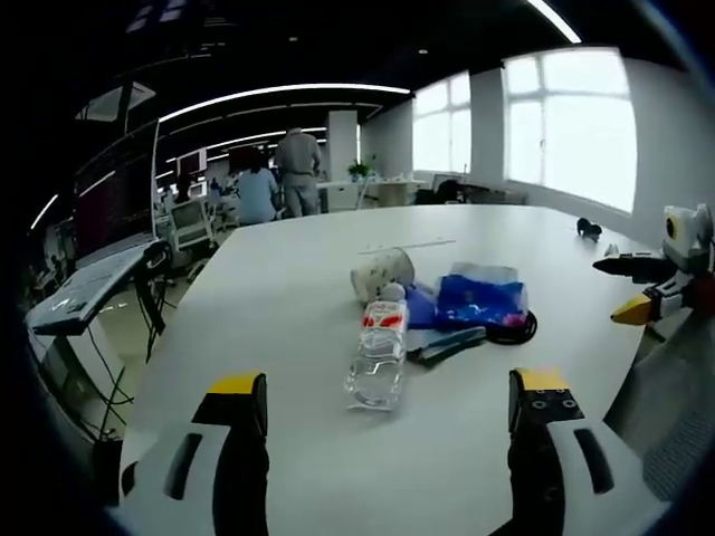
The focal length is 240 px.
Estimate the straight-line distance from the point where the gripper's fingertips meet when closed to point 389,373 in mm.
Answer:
95

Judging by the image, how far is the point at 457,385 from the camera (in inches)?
8.89

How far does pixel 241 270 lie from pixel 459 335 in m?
0.507

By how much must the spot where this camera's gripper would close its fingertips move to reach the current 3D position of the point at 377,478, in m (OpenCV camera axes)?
(0.000, 0.112, 0.014)

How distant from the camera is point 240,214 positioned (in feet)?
7.022

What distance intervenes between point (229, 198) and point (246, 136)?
1.722 metres

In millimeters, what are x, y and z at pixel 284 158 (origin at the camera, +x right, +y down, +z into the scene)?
(-1071, -1314, 2258)

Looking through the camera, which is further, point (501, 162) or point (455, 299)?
point (501, 162)

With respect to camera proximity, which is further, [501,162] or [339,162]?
[339,162]

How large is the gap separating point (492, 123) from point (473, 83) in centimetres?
79.4

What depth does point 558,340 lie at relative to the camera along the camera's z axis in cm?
26.7

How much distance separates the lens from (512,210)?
1.264 m

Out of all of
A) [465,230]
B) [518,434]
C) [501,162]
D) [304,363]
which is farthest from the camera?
[501,162]

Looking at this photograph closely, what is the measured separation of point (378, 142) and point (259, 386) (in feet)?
21.222

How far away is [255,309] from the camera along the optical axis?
0.361 metres

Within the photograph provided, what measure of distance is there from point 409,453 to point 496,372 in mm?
140

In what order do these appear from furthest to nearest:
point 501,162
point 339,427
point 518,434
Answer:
1. point 501,162
2. point 339,427
3. point 518,434

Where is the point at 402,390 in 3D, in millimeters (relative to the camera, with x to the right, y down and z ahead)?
(24, 120, 226)

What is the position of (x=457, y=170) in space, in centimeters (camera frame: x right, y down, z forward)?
(123.0, -167.2, 336.1)

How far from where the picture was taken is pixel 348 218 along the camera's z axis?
98.8cm

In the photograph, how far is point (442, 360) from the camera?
0.865 feet

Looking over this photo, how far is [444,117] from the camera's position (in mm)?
3248

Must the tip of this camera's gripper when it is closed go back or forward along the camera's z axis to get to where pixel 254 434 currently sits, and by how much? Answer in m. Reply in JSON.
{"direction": "back", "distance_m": 0.065}

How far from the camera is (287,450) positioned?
156 mm

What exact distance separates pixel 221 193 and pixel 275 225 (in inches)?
192.75

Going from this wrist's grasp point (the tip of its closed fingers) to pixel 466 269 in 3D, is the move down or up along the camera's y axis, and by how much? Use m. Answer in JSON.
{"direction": "up", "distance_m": 0.059}
